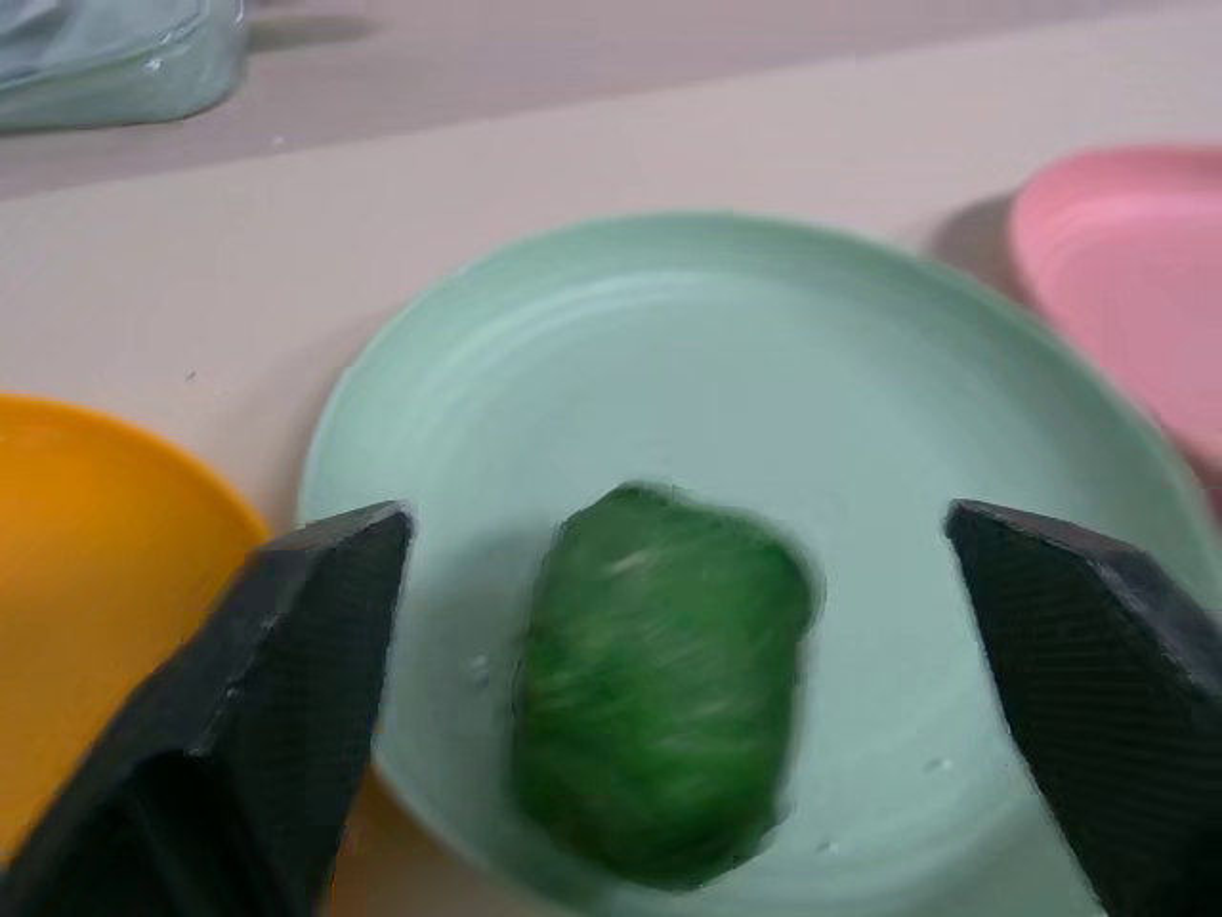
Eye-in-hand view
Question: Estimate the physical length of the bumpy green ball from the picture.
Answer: About 2.3 inches.

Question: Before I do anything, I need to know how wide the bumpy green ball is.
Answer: About 1.6 inches.

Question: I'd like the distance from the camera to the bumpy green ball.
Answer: About 4.0 inches.

